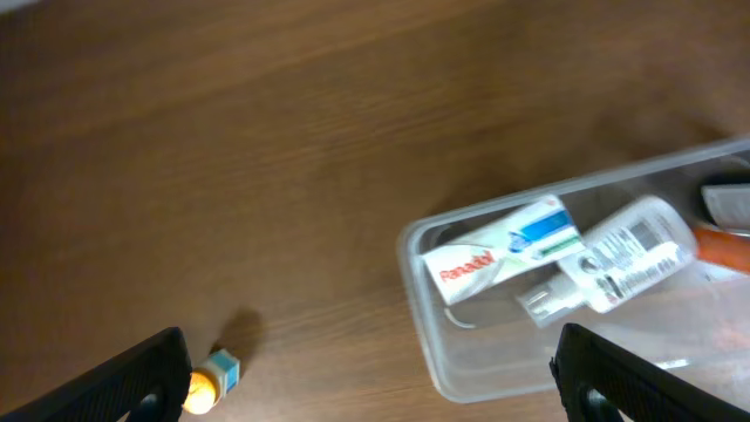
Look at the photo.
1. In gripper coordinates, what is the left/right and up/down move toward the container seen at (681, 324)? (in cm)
27.4cm to the right / 16.6cm down
